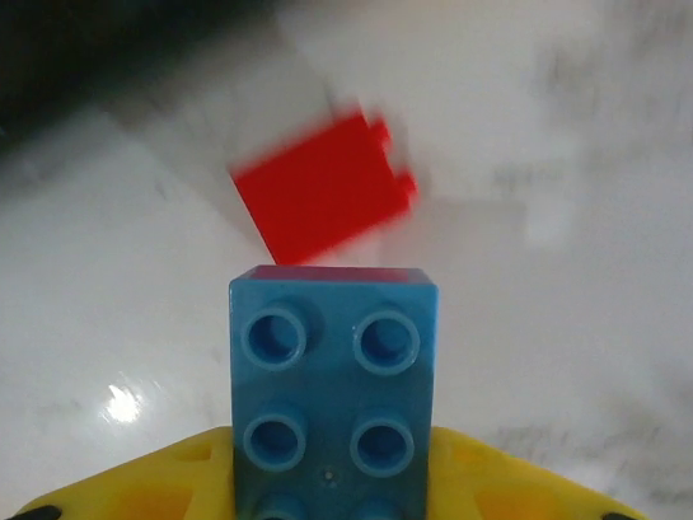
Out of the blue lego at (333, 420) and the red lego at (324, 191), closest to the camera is the blue lego.
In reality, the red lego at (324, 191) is 3.8 cm wide.
